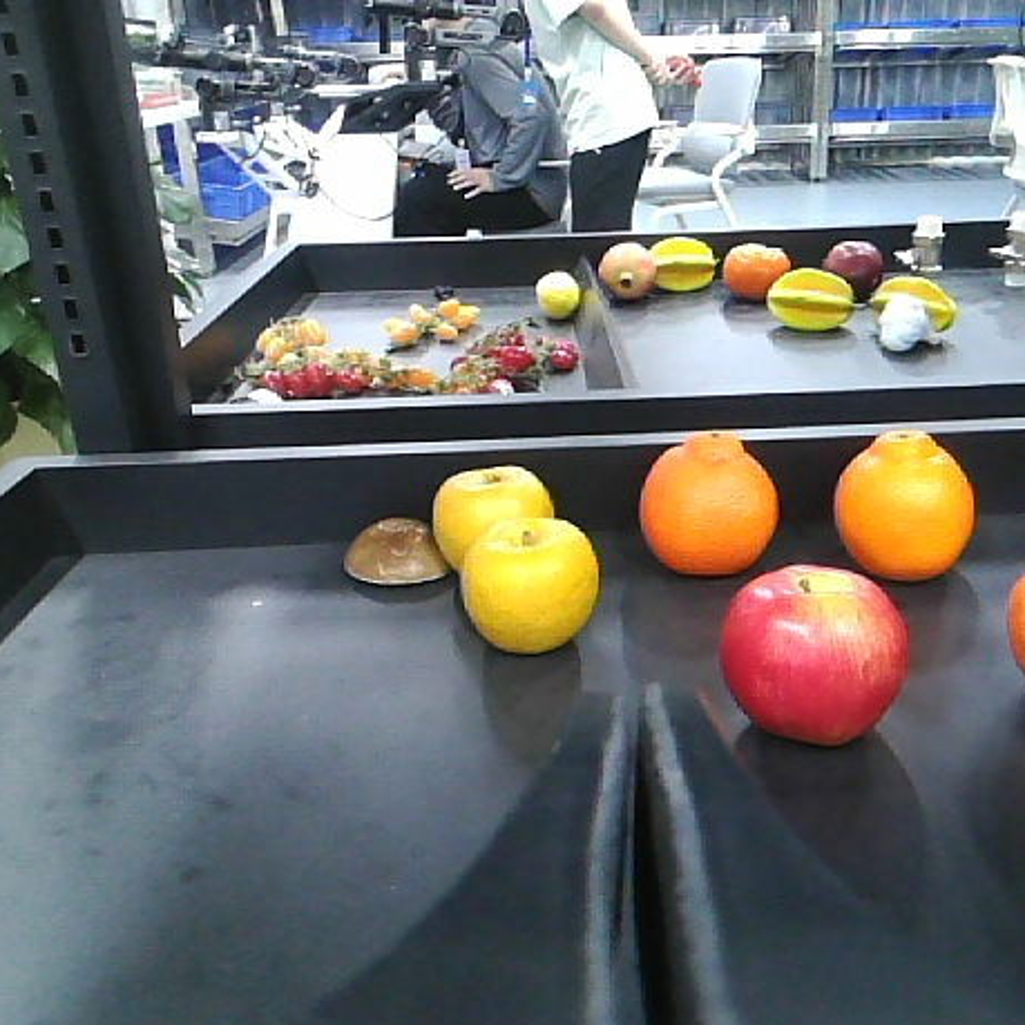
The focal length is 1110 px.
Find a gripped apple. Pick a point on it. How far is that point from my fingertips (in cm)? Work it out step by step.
Where the fingertips would meet: at (629, 757), depth ≈ 12.0 cm
Gripped apple: at (816, 637), depth ≈ 54.9 cm
Forward = object depth − fingertip depth = 54.9 − 12.0 = 42.9 cm
Right of the fingertips ≈ 9.4 cm
Down from the fingertips ≈ 4.8 cm
Total distance = √(forward² + right² + down²) = √(42.9² + 9.4² + 4.8²) = 44.2 cm
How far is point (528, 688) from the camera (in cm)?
64.0
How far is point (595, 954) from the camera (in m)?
0.071
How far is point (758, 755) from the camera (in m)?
0.577
